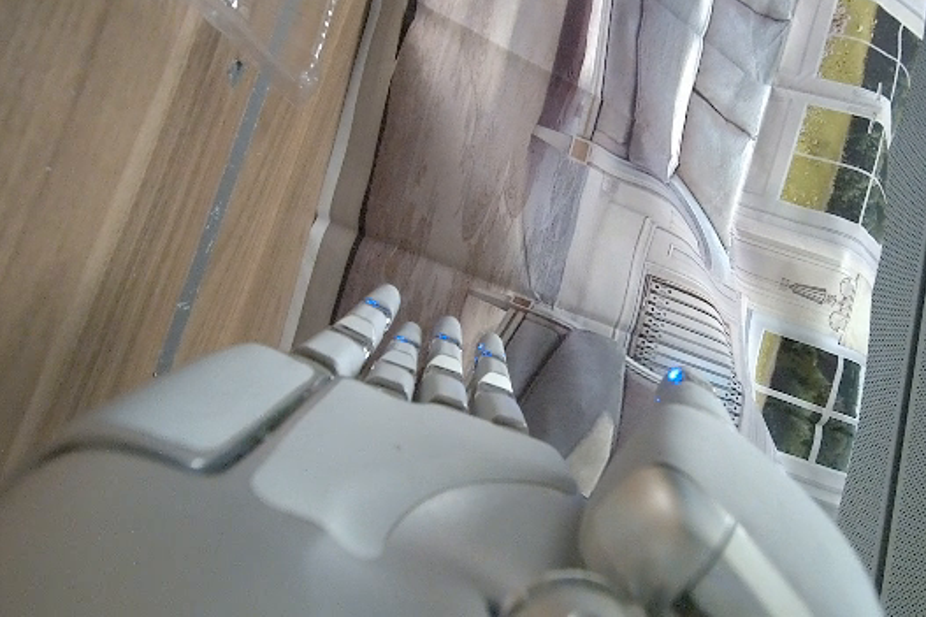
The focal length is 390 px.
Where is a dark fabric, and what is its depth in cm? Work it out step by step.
Pixel: (573, 394)
Edge pixels: (541, 366), (617, 417)
Apparent size = √((617 − 541)² + (417 − 366)²) = 92 px
Real size ≈ 11.4 cm
Depth = focal length × real size / apparent size = 390 × 11.4 / 92 = 48.3 cm
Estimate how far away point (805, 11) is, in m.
0.650
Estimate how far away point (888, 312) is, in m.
1.189
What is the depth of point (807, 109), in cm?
63.7
